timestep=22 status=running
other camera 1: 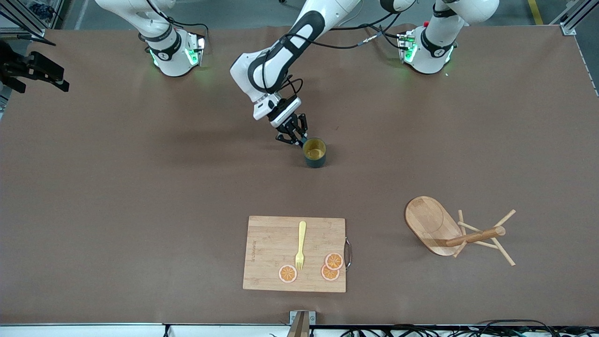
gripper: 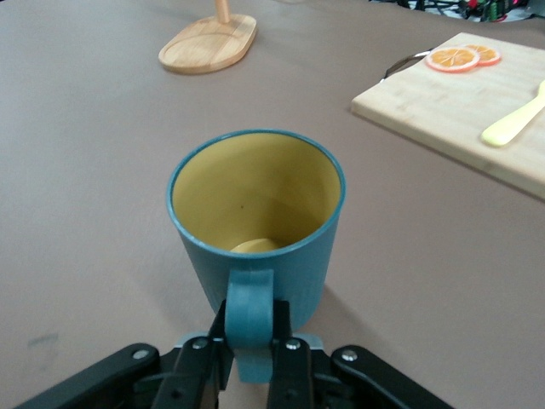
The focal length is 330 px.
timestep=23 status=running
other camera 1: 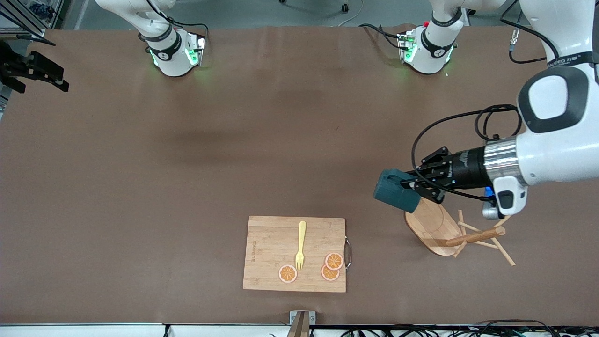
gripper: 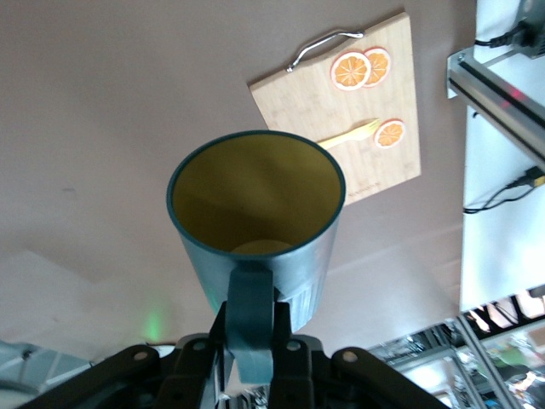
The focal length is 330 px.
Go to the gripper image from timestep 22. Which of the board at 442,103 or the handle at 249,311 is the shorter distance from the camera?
handle
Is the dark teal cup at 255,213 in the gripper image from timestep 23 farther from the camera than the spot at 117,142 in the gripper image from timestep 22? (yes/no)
no
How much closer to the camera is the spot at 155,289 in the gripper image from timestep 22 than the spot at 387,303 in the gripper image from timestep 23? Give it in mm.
916
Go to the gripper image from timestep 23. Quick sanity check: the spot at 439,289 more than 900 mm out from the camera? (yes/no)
yes
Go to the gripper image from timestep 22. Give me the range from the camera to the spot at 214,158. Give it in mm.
160
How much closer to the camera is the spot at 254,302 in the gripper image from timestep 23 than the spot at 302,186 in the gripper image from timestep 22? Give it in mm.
57
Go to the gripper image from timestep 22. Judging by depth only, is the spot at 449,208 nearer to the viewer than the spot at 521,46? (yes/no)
yes
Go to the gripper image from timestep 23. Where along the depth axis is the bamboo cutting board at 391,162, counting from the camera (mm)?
636
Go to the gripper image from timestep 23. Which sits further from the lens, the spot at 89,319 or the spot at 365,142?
spot at 89,319
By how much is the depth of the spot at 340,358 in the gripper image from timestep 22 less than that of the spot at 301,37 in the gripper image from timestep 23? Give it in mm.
340
